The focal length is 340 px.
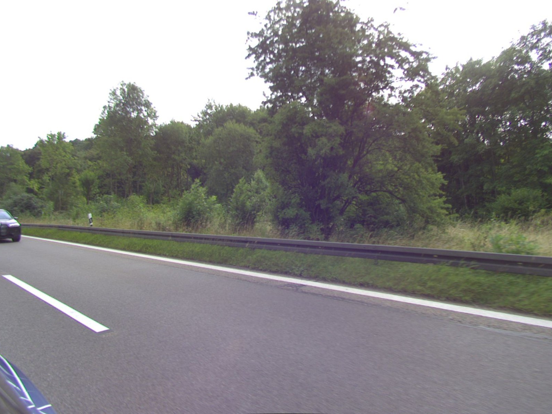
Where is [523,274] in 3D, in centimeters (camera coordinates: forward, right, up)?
(548, 405, -107)

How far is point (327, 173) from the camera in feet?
38.4

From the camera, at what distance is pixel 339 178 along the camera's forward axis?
1157cm

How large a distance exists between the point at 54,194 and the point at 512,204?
7034cm

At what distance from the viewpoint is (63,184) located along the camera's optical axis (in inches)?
2623

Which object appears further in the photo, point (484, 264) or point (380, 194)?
point (380, 194)

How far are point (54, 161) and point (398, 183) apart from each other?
7462cm

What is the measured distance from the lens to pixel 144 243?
518 inches

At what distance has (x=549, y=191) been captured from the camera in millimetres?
28639

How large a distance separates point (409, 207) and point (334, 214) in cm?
338

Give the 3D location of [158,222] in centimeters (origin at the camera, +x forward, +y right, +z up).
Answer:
(1921, -641, -83)

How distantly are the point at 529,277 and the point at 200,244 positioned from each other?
905 cm

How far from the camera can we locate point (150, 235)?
45.0ft

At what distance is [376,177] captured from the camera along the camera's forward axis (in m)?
12.1

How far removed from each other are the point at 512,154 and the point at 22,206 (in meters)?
49.3

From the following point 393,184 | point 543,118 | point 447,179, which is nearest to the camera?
point 447,179

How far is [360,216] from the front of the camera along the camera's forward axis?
1317 centimetres

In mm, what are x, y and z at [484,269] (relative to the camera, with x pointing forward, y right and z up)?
(5775, 3591, -1048)

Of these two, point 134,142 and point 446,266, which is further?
point 134,142

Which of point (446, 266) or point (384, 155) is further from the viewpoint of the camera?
point (384, 155)

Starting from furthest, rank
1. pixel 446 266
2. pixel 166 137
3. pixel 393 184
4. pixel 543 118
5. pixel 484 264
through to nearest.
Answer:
pixel 166 137 → pixel 543 118 → pixel 393 184 → pixel 446 266 → pixel 484 264

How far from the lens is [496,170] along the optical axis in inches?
1338

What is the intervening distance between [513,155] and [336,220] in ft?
94.4
